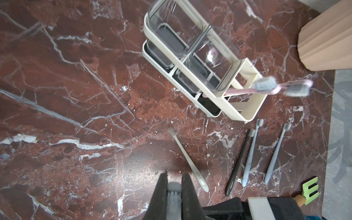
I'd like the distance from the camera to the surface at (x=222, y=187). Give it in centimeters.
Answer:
Roughly 33.2 cm.
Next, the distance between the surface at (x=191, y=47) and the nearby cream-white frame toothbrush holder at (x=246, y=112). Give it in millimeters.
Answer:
That's roughly 148 mm.
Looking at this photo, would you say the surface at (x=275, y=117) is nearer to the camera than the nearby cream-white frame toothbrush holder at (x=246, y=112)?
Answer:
Nope
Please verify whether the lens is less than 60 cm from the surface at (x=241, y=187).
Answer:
Yep
